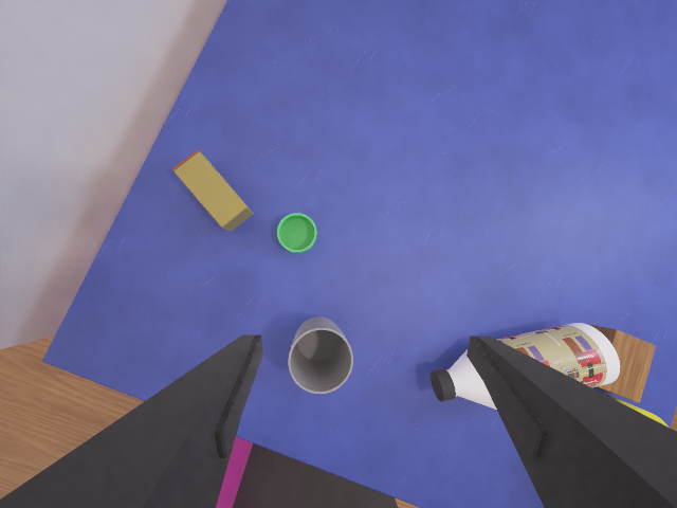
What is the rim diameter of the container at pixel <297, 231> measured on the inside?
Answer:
about 0.04 m
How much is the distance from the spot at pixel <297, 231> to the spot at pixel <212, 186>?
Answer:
about 0.10 m
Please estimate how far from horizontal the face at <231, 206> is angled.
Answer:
about 0 deg
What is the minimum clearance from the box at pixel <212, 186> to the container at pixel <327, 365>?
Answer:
about 0.13 m
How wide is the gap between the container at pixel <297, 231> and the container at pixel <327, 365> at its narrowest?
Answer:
about 0.07 m
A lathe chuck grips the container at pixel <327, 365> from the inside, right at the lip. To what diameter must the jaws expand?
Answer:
about 0.05 m
